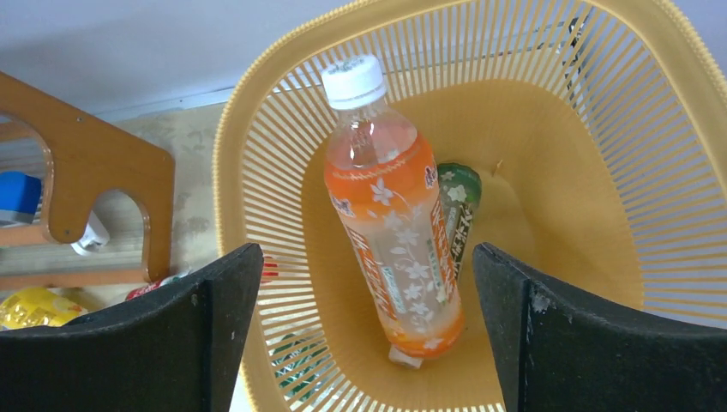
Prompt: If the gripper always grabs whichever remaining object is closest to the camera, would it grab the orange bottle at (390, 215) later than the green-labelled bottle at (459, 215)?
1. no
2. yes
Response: 1. no

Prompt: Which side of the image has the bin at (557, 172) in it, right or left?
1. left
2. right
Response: 2. right

